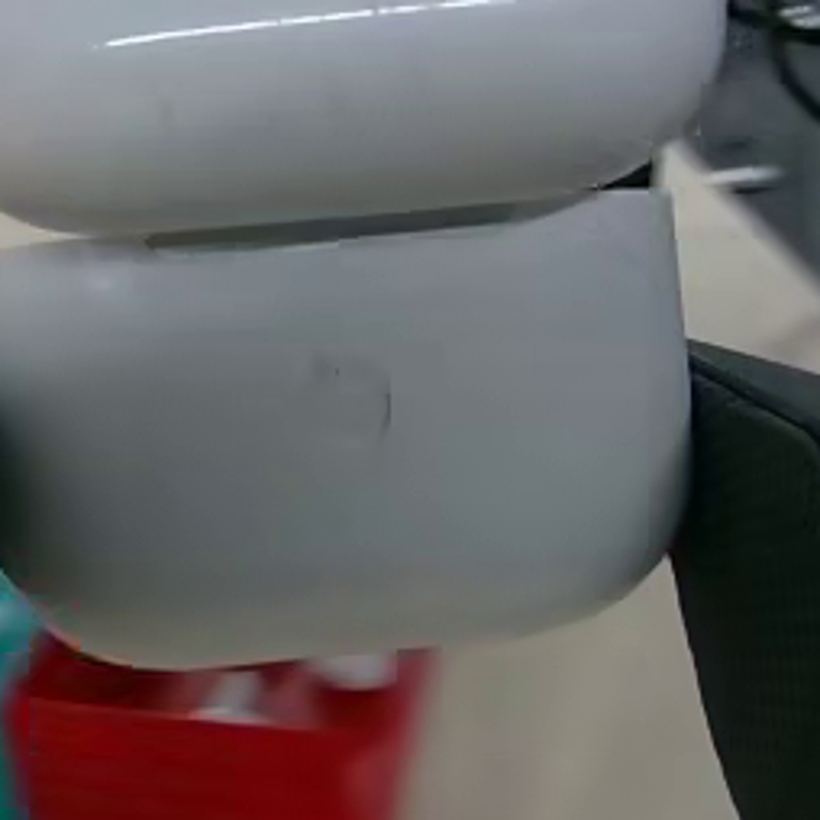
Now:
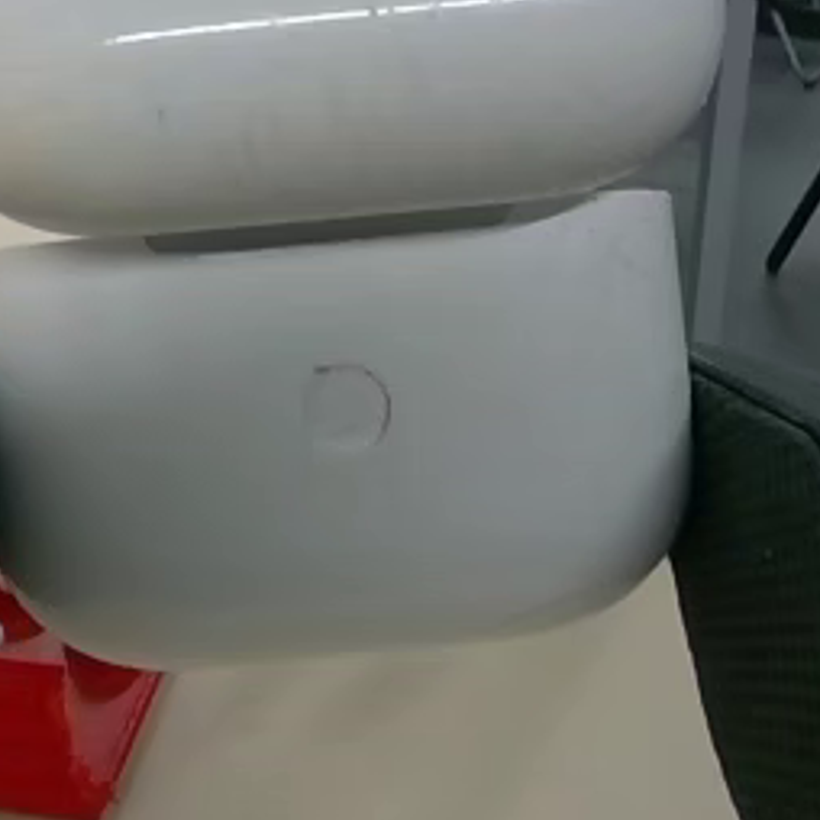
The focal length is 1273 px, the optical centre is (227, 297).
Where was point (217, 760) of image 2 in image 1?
[478, 803]
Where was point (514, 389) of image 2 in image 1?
moved
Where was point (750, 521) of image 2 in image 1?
on the gripper
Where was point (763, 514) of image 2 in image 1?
on the gripper
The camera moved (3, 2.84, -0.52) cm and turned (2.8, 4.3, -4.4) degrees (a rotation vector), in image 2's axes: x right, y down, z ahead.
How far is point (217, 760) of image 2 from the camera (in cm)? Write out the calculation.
Same point in image 1: (478, 803)
Lens distortion: small
Without the rotation = (478, 803) rotated by (-2.8, -4.3, 4.4) degrees = (342, 885)
Shift in x = 342 − 217 = 125 px
Pixels from centre = 342 − 227 = 115 px
Depth = (focal length × move right − pixels from centre × move ahead) ÷ shift = (1273 × 3 − 115 × (-0.52)) ÷ 125 = (3819 − (-59.8)) ÷ 125 = 3878.8 ÷ 125 = 31.0 cm
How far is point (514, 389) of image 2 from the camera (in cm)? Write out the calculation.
Same point in image 1: it moved, so can't triangulate
Depth ≈ 8.4 cm
